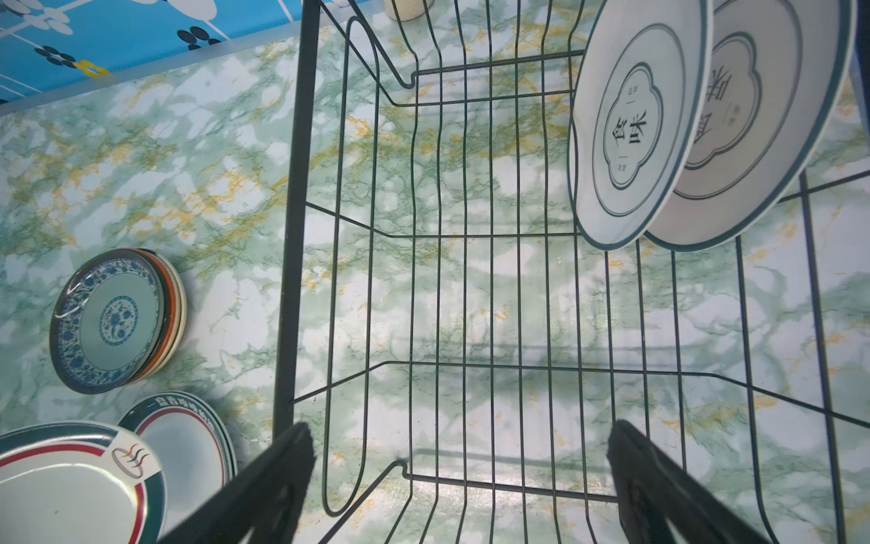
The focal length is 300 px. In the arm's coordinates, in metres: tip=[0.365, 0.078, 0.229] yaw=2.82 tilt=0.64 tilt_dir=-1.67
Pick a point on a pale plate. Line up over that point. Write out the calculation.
Pale plate: at (784, 42)
Spot straight below the gripper: (486, 357)
Error right in the image ≈ 0.163 m
Error up in the image ≈ 0.169 m
Image right, in the arm's axes = (cos(yaw), sin(yaw)) = (cos(2.82), sin(2.82)) = (-0.949, 0.316)
Image up, in the arm's axes = (-sin(yaw), cos(yaw)) = (-0.316, -0.949)
Move = error right × image right + error up × image up = 0.163 × (-0.949, 0.316) + 0.169 × (-0.316, -0.949) = (-0.208, -0.109) m
Goal = tip + move = (0.365, 0.078) + (-0.208, -0.109) = (0.157, -0.031) m
Distance to move = √((-0.208)² + (-0.109)²) = 0.235 m
Already lined up (within 0.02 m)? 0.235 ≥ 0.02, so no
